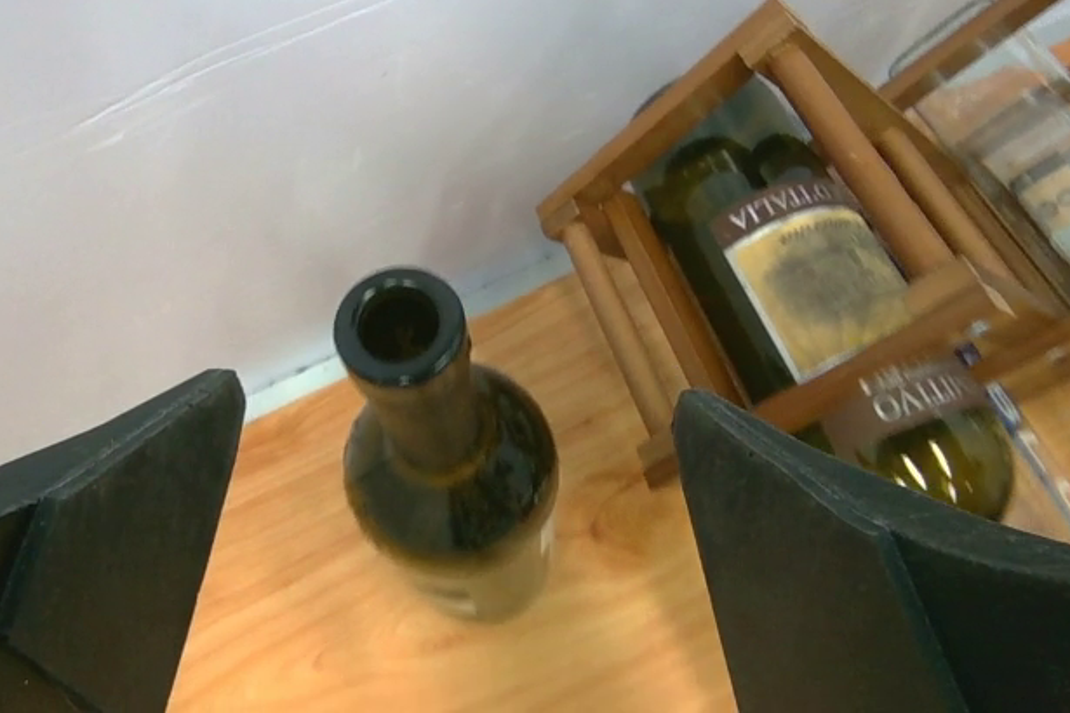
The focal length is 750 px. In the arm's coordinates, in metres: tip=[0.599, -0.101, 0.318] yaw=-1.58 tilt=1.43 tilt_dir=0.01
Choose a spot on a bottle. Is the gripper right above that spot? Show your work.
Bottle: at (448, 453)
Spot straight below the gripper: (496, 537)
Error right in the image ≈ -0.010 m
Error up in the image ≈ 0.012 m
Image right, in the arm's axes = (cos(yaw), sin(yaw)) = (cos(-1.58), sin(-1.58)) = (-0.009, -1.000)
Image up, in the arm's axes = (-sin(yaw), cos(yaw)) = (1.000, -0.009)
Move = error right × image right + error up × image up = -0.010 × (-0.009, -1.000) + 0.012 × (1.000, -0.009) = (0.012, 0.010) m
Target = tip + move = (0.599, -0.101) + (0.012, 0.010) = (0.611, -0.091) m
Length of the move = √(0.012² + 0.010²) = 0.016 m
Lined up (within 0.02 m)? 0.016 < 0.02, so yes
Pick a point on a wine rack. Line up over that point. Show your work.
Wine rack: at (985, 303)
Spot straight below the gripper: (496, 537)
Error right in the image ≈ 0.139 m
Error up in the image ≈ 0.048 m
Image right, in the arm's axes = (cos(yaw), sin(yaw)) = (cos(-1.58), sin(-1.58)) = (-0.009, -1.000)
Image up, in the arm's axes = (-sin(yaw), cos(yaw)) = (1.000, -0.009)
Move = error right × image right + error up × image up = 0.139 × (-0.009, -1.000) + 0.048 × (1.000, -0.009) = (0.047, -0.139) m
Target = tip + move = (0.599, -0.101) + (0.047, -0.139) = (0.646, -0.240) m
Length of the move = √(0.047² + (-0.139)²) = 0.147 m
Lined up before the move (within 0.02 m)? 0.147 ≥ 0.02, so no
